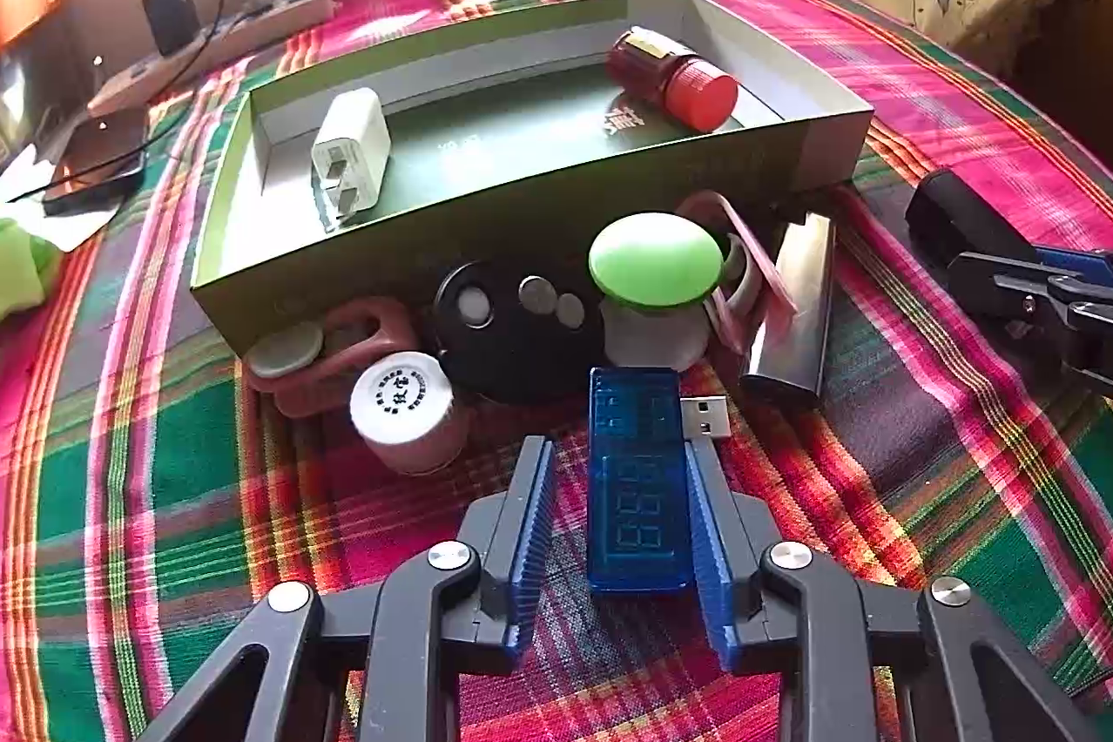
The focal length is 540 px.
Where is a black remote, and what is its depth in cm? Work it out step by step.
Position in the image: (510, 323)
Opposite edges: (508, 259), (526, 405)
Apparent size = √((526 - 508)² + (405 - 259)²) = 147 px
Physical size ≈ 3.9 cm
Distance from the camera = focal length · physical size / apparent size = 540 · 3.9 / 147 = 14.3 cm
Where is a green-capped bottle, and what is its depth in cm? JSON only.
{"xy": [657, 280], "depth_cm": 12.7}
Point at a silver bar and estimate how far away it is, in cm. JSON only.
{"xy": [793, 306], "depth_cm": 13.9}
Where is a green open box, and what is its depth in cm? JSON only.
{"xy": [475, 228], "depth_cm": 14.6}
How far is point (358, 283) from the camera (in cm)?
14.1
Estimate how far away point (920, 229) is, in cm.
18.1
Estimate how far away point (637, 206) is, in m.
0.17
